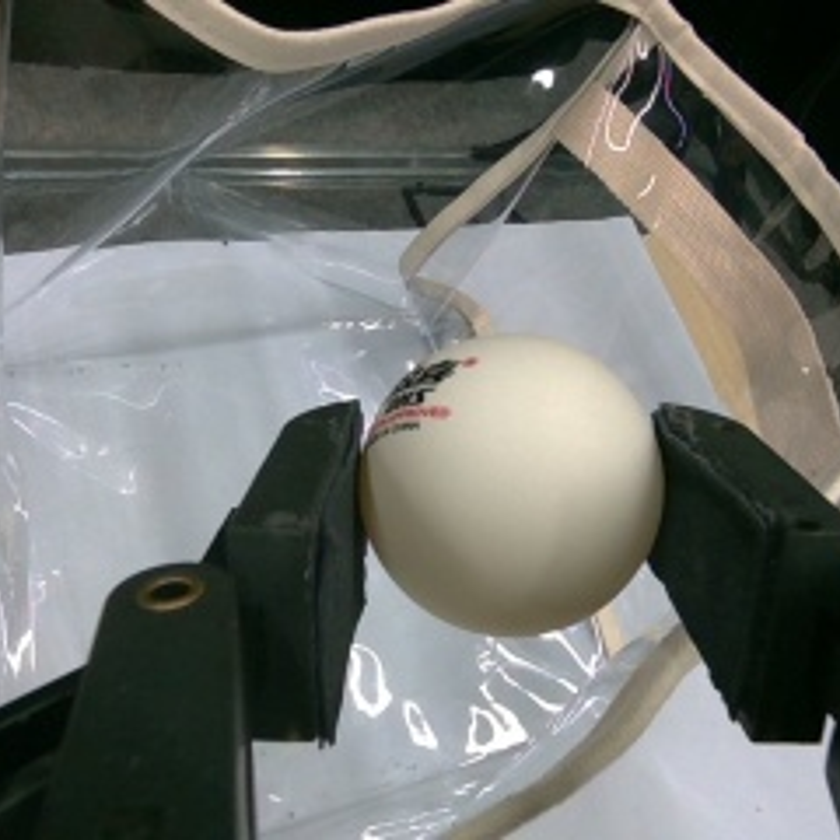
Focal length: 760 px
[request] Splitting the photo down the middle, which half would be wrong to throw away if the part of the bag located at (187,281) is needed, right or left?
A: right
B: left
[reply] B: left
[request] A puck slides from the bag located at (187,281) horizontally toward the left border of the image. Will it go over the image's central vertical line?
A: no
B: yes
[reply] A: no
